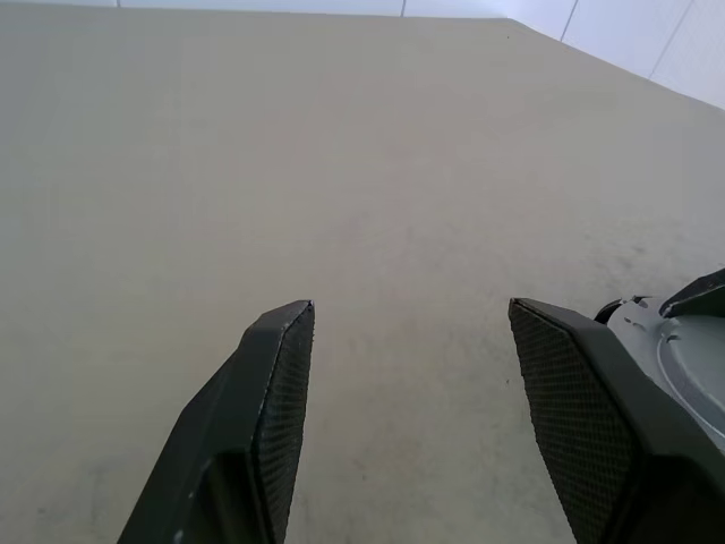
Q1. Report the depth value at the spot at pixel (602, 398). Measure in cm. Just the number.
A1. 6.5

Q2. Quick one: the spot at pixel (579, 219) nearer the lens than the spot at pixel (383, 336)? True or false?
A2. False.

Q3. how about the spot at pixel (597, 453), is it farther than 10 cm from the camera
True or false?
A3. False.

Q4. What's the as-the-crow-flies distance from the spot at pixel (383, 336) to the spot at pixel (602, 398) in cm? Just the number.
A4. 13.6

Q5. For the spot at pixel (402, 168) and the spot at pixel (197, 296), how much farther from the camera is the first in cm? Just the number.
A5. 11.4

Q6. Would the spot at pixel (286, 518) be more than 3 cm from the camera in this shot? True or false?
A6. True.

